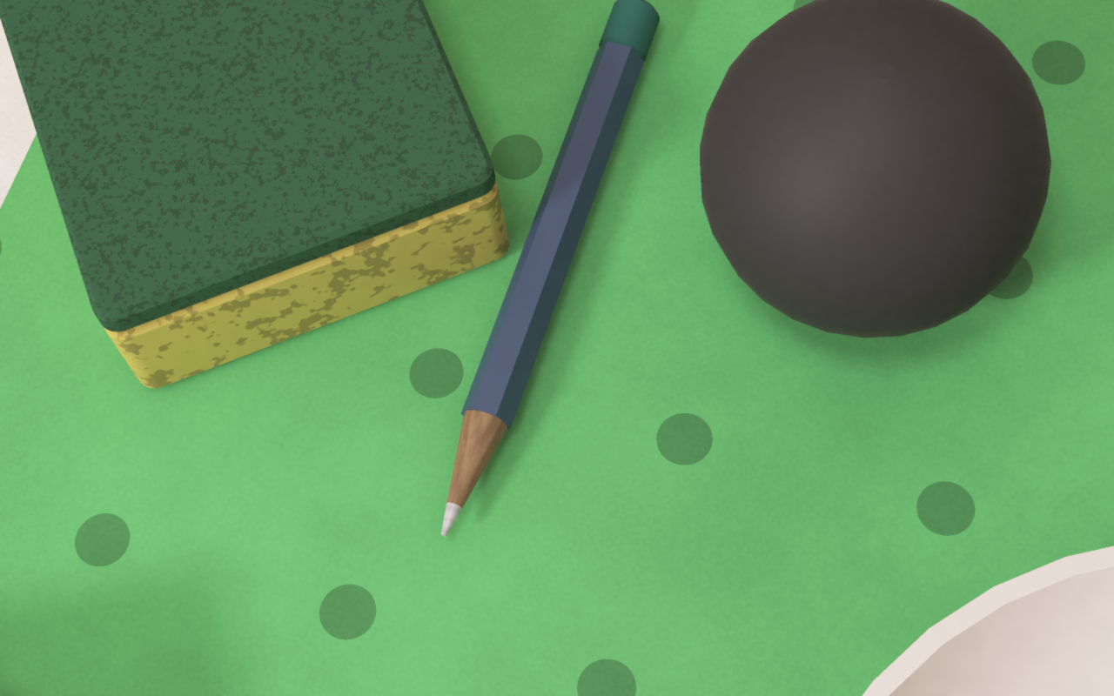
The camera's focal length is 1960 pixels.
### Please report the distance between the lens and the ball at column 875, row 164.
(a) 20.5 cm
(b) 14.3 cm
(c) 10.0 cm
(d) 29.4 cm
(d)

### Could you tell me how far apart the ball at column 875, row 164 and the pencil at column 550, row 245 really are?
(a) 3.3 cm
(b) 7.0 cm
(b)

### What's the distance from my viewpoint to the pencil at column 550, row 245?
(a) 48.2 cm
(b) 34.3 cm
(b)

### Need depth of point column 954, row 112 from the camera.
(a) 8.5 cm
(b) 29.5 cm
(c) 12.9 cm
(d) 19.5 cm
(b)

### 20 cm — is point column 779, row 537 closer than that to the camera?
(a) Yes
(b) No
(b)

